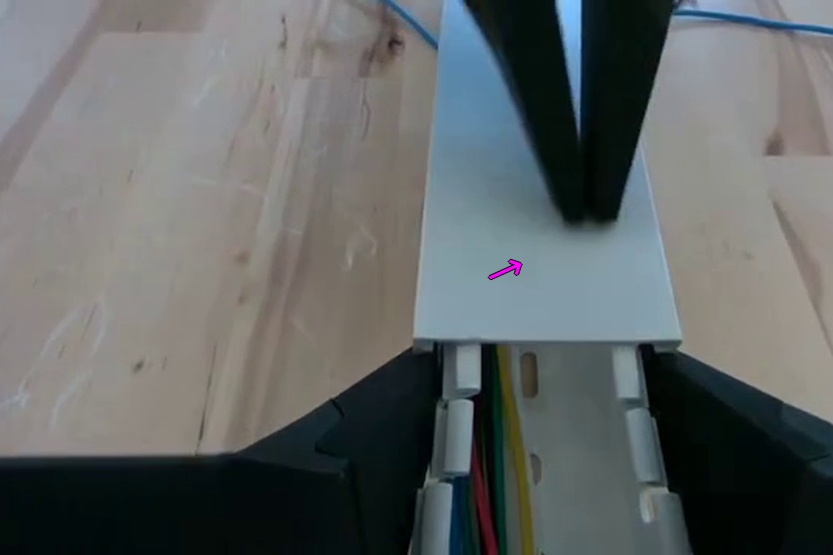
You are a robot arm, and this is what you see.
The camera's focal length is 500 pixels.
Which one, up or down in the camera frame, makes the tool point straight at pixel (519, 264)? Up, in the camera frame.
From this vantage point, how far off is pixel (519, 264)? 108 millimeters from the camera.
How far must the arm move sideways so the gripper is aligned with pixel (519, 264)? Maybe 4 millimeters to the left.
